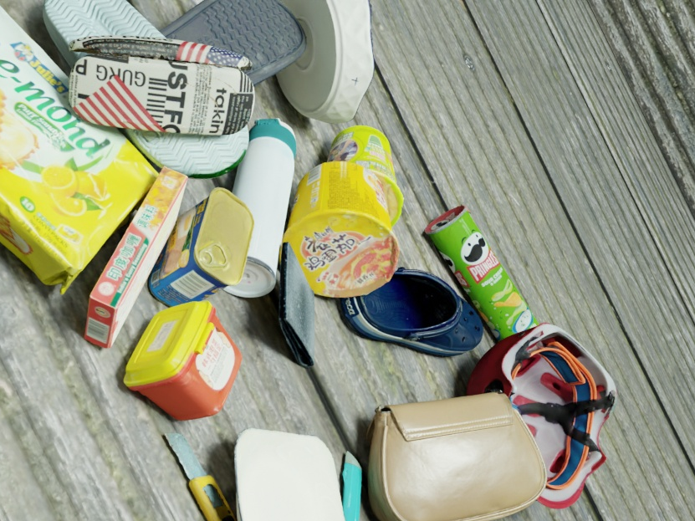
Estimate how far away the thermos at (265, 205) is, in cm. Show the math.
Edges: (273, 118), (245, 297)
Physical size across the view ~ 20.3 cm
Size in the image = sqrt((273 - 245)**2 + (297 - 118)**2) = 181 px
Focal length ~ 770 px
Distance = focal length * physical size / size in the image = 770 * 20.3 / 181 = 86.4 cm
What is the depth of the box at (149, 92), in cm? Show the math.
Edges: (69, 77), (253, 93)
Physical size across the view ~ 16.6 cm
Size in the image = sqrt((253 - 69)**2 + (93 - 77)**2) = 185 px
Distance = focal length * physical size / size in the image = 770 * 16.6 / 185 = 69.1 cm
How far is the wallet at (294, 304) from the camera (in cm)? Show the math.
Edges: (285, 242), (307, 367)
Physical size across the view ~ 13.8 cm
Size in the image = sqrt((307 - 285)**2 + (367 - 242)**2) = 127 px
Distance = focal length * physical size / size in the image = 770 * 13.8 / 127 = 83.7 cm
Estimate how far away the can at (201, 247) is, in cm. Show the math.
Edges: (226, 189), (169, 306)
Physical size across the view ~ 12.8 cm
Size in the image = sqrt((226 - 169)**2 + (306 - 189)**2) = 130 px
Distance = focal length * physical size / size in the image = 770 * 12.8 / 130 = 75.8 cm
